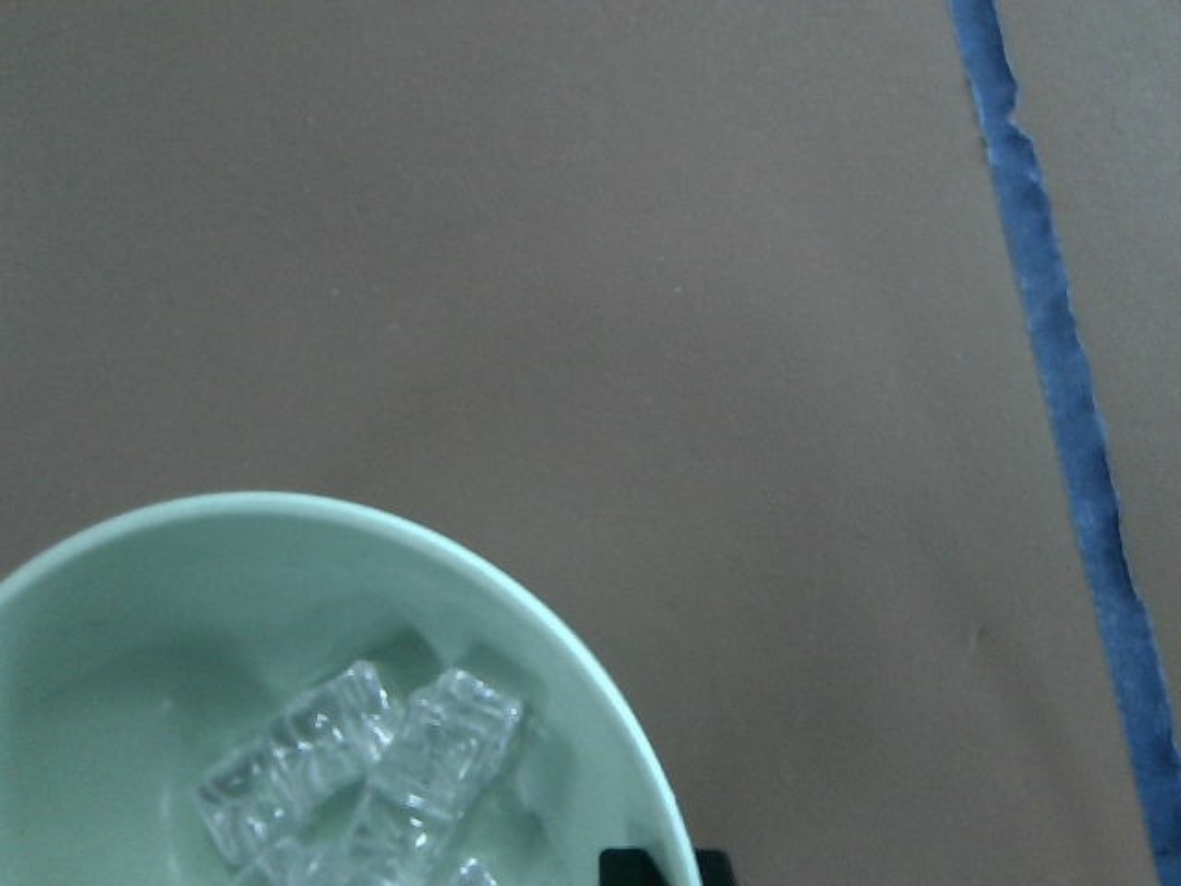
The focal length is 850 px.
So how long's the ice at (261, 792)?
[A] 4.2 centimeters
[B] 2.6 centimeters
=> A
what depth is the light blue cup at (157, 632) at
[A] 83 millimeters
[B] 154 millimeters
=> B
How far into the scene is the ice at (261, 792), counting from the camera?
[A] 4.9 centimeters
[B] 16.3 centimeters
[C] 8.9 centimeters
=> B
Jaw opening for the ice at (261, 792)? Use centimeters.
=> 1.8 centimeters
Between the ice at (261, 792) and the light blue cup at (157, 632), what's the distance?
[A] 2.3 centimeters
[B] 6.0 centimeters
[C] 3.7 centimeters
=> C
